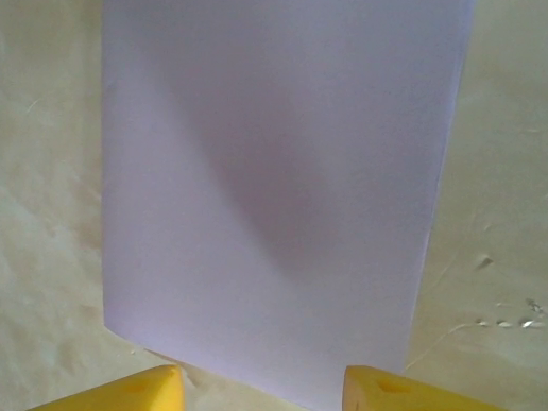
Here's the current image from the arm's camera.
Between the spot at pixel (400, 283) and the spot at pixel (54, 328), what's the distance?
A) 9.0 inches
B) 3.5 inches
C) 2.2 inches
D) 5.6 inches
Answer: D
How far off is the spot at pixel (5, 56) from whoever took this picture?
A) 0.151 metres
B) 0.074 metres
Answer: A
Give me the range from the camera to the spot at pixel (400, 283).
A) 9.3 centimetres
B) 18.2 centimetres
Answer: A
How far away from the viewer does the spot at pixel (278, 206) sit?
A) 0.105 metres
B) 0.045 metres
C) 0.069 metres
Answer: A
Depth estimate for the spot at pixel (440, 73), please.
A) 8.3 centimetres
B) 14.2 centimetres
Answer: A
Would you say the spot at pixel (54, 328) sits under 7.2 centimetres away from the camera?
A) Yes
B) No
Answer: B
